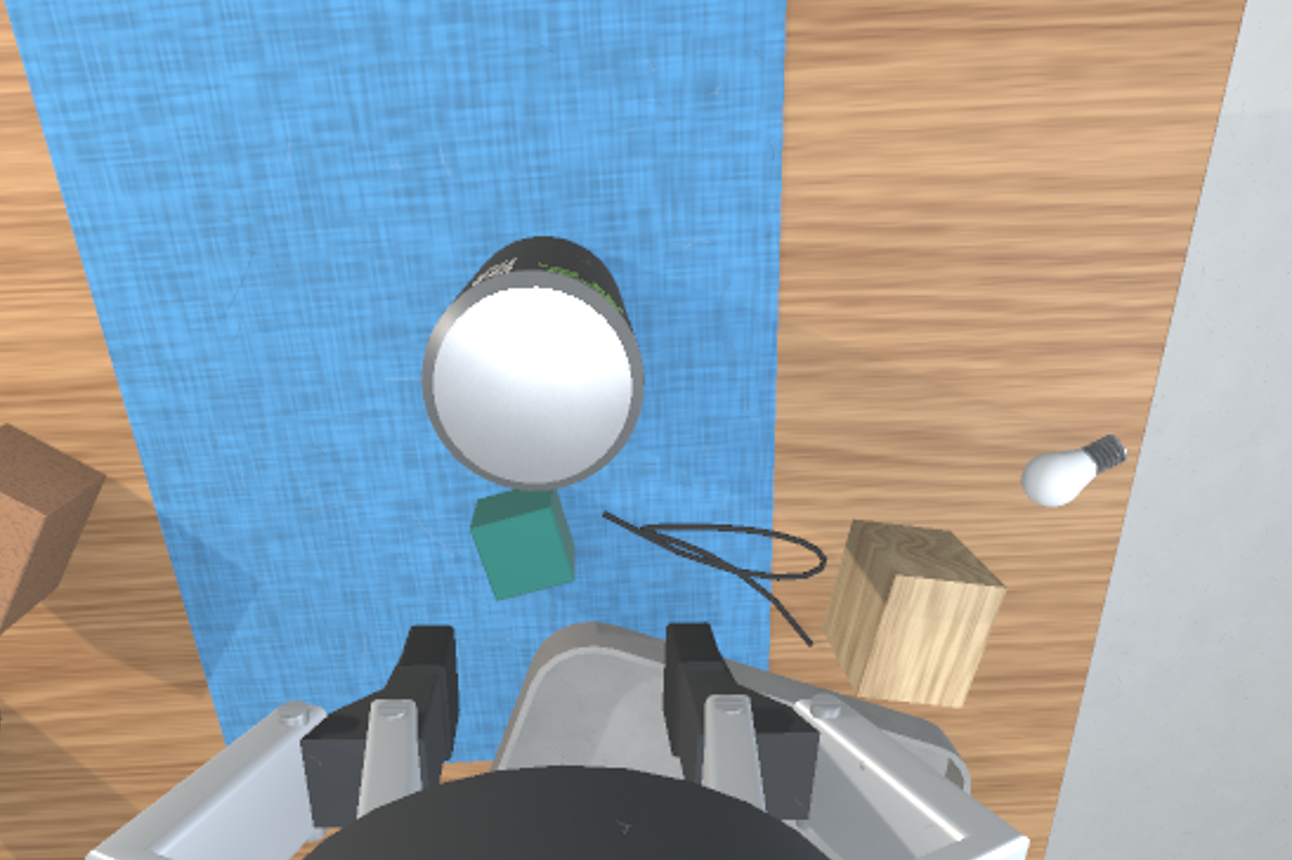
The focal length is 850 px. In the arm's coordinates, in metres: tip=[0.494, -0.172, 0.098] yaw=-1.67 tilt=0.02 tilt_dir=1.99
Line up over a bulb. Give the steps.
Bulb: at (1068, 471)
Spot straight below the gripper: (566, 474)
Gap right in the picture ~ 0.215 m
Gap up in the picture ~ -0.036 m
Picture right, in the arm's axes = (cos(yaw), sin(yaw)) = (cos(-1.67), sin(-1.67)) = (-0.099, -0.995)
Picture up, in the arm's axes = (-sin(yaw), cos(yaw)) = (0.995, -0.099)
Move = gap right * picture right + gap up * picture up = 0.215 * (-0.099, -0.995) + (-0.036) * (0.995, -0.099) = (-0.057, -0.210) m
New position = tip + move = (0.494, -0.172) + (-0.057, -0.210) = (0.437, -0.382) m
Distance to move = sqrt((-0.057)**2 + (-0.210)**2) = 0.218 m
Lined up before moving (within 0.02 m)? 0.218 >= 0.02, so no
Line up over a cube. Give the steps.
Cube: at (523, 542)
Spot straight below the gripper: (566, 474)
Gap right in the picture ~ -0.020 m
Gap up in the picture ~ -0.061 m
Picture right, in the arm's axes = (cos(yaw), sin(yaw)) = (cos(-1.67), sin(-1.67)) = (-0.099, -0.995)
Picture up, in the arm's axes = (-sin(yaw), cos(yaw)) = (0.995, -0.099)
Move = gap right * picture right + gap up * picture up = -0.020 * (-0.099, -0.995) + (-0.061) * (0.995, -0.099) = (-0.059, 0.026) m
New position = tip + move = (0.494, -0.172) + (-0.059, 0.026) = (0.435, -0.146) m
Distance to move = sqrt((-0.059)**2 + 0.026**2) = 0.064 m
Lined up before moving (within 0.02 m)? 0.064 >= 0.02, so no
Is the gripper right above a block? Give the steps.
Block: at (910, 613)
Spot straight below the gripper: (566, 474)
Gap right in the picture ~ 0.141 m
Gap up in the picture ~ -0.084 m
Picture right, in the arm's axes = (cos(yaw), sin(yaw)) = (cos(-1.67), sin(-1.67)) = (-0.099, -0.995)
Picture up, in the arm's axes = (-sin(yaw), cos(yaw)) = (0.995, -0.099)
Move = gap right * picture right + gap up * picture up = 0.141 * (-0.099, -0.995) + (-0.084) * (0.995, -0.099) = (-0.098, -0.132) m
New position = tip + move = (0.494, -0.172) + (-0.098, -0.132) = (0.396, -0.304) m
Distance to move = sqrt((-0.098)**2 + (-0.132)**2) = 0.164 m
Lined up (within 0.02 m)? 0.164 >= 0.02, so no
